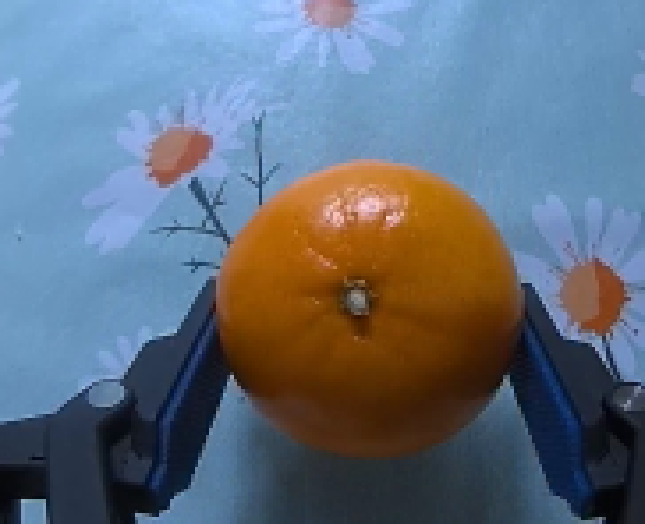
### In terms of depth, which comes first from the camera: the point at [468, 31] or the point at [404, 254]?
the point at [404, 254]

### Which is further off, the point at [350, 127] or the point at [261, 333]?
the point at [350, 127]

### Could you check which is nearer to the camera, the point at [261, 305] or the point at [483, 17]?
the point at [261, 305]

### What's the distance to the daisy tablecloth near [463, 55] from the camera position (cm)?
16.8 centimetres

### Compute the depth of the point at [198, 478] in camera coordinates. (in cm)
13.3 centimetres

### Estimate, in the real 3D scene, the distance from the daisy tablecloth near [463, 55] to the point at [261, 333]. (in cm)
12.7 centimetres

